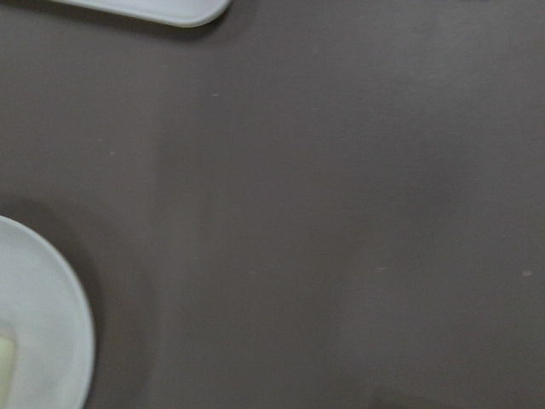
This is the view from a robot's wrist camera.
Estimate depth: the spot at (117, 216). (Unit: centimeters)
29.6 centimeters.

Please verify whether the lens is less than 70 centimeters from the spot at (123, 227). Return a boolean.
True

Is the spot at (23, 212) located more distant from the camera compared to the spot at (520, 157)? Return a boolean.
True

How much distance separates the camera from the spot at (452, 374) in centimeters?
26.5 centimeters.

